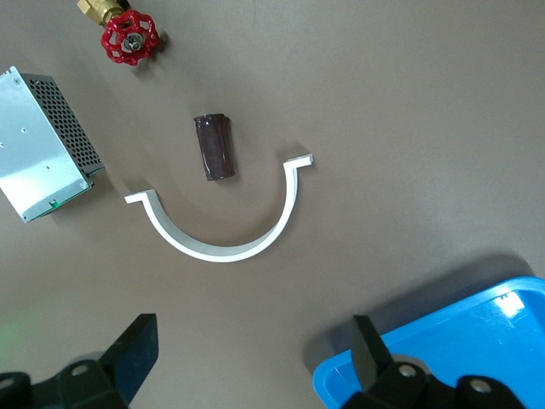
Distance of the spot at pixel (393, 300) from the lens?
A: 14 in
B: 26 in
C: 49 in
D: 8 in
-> A
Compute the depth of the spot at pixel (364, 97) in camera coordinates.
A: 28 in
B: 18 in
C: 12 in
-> C
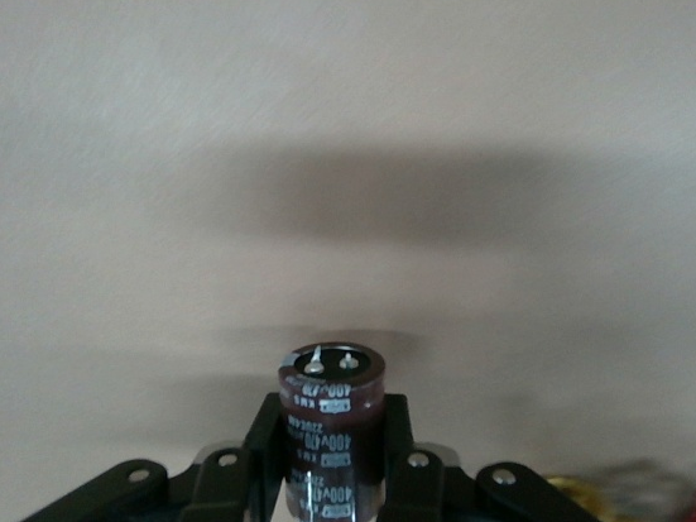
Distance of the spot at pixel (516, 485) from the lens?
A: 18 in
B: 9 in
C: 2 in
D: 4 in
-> D
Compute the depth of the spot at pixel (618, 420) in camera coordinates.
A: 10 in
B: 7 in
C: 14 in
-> B
